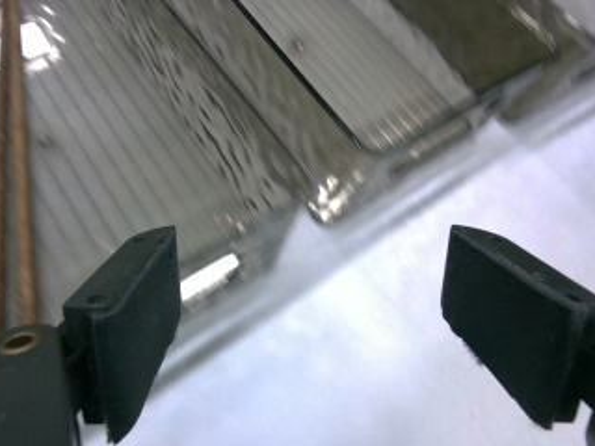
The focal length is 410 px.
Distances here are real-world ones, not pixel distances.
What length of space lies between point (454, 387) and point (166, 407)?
14.6 centimetres

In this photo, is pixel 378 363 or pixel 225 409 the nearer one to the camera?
pixel 225 409

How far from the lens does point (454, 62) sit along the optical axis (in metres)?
0.29

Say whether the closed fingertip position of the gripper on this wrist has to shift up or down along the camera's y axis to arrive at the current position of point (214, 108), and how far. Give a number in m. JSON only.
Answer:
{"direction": "up", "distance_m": 0.064}

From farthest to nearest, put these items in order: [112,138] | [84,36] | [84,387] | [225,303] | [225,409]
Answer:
[84,36]
[112,138]
[225,303]
[225,409]
[84,387]

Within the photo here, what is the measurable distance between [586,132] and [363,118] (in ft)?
0.61

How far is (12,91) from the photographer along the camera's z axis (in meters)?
0.23

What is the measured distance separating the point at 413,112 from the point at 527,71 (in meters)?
0.09

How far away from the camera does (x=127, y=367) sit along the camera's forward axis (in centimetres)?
7.0

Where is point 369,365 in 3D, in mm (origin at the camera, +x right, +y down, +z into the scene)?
(37, 73, 209)

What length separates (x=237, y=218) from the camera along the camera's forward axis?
8.93 inches

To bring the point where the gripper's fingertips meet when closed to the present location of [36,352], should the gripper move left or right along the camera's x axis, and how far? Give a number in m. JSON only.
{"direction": "left", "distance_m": 0.045}

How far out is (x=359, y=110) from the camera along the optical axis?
0.28 m

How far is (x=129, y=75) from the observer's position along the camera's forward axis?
25.4 centimetres

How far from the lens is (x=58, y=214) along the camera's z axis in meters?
0.21

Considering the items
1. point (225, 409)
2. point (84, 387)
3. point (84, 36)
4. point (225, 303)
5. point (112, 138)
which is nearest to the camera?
point (84, 387)

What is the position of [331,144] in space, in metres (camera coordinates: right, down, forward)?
(0.015, -0.036, 0.185)

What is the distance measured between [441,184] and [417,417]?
0.14 meters

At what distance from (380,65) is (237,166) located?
0.16 m

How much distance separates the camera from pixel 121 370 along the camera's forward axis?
0.222 feet

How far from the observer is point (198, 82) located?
19.8cm

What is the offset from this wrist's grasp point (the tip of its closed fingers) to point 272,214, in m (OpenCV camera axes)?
(-0.014, -0.011, 0.037)

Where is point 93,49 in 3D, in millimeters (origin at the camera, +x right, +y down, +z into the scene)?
(-134, -114, 258)

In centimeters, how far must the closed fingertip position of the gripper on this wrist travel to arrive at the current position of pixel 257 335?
10.6

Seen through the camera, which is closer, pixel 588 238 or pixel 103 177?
pixel 103 177

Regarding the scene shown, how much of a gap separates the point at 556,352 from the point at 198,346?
16.0 centimetres

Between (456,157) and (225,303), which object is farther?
(456,157)
